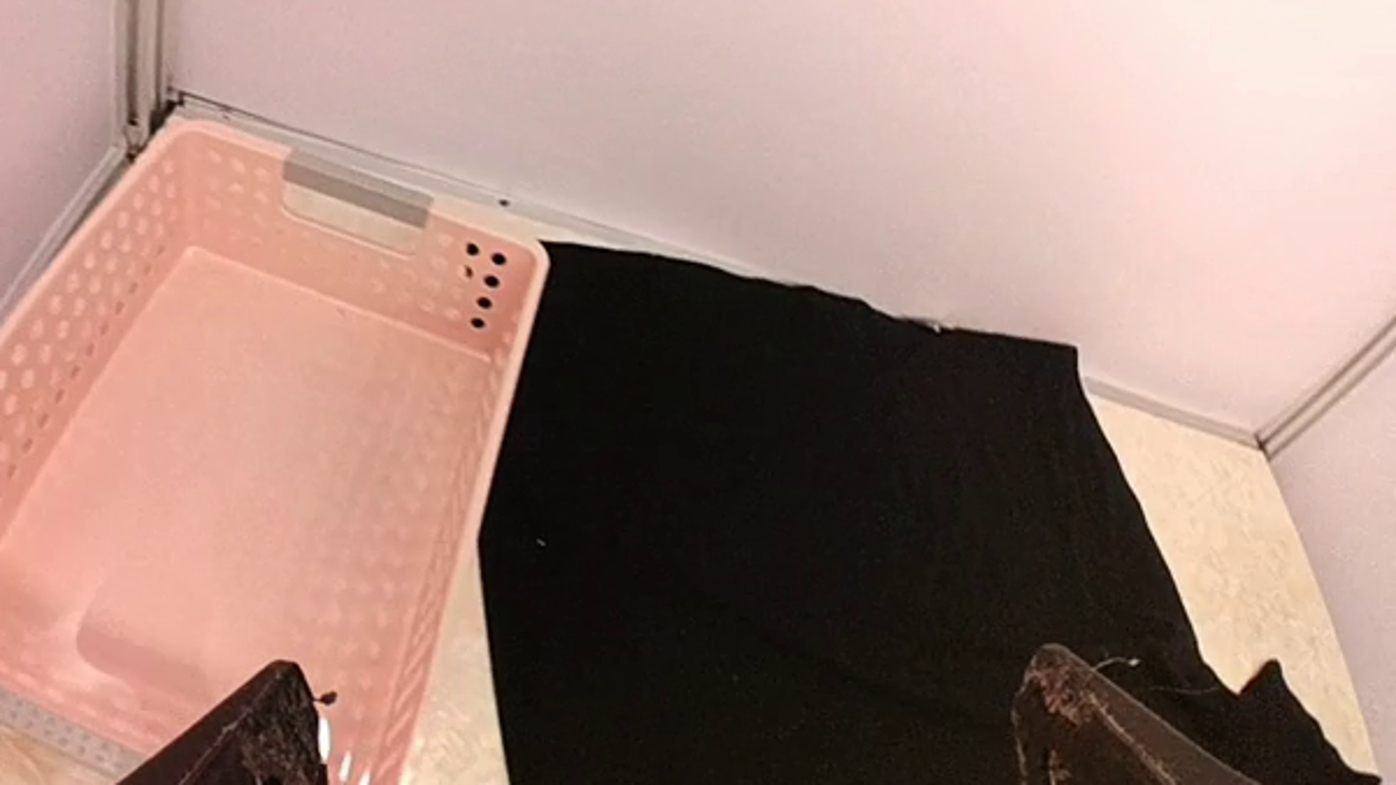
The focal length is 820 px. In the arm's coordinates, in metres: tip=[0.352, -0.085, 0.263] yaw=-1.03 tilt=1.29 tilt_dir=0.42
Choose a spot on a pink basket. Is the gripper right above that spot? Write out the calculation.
Pink basket: at (212, 463)
Going straight down, the gripper lands: below the image
Error right in the image ≈ -0.122 m
Error up in the image ≈ 0.164 m
Image right, in the arm's axes = (cos(yaw), sin(yaw)) = (cos(-1.03), sin(-1.03)) = (0.515, -0.857)
Image up, in the arm's axes = (-sin(yaw), cos(yaw)) = (0.857, 0.515)
Move = error right × image right + error up × image up = -0.122 × (0.515, -0.857) + 0.164 × (0.857, 0.515) = (0.078, 0.189) m
Target = tip + move = (0.352, -0.085) + (0.078, 0.189) = (0.430, 0.104) m
Distance to move = √(0.078² + 0.189²) = 0.204 m
Lined up (within 0.02 m)? 0.204 ≥ 0.02, so no
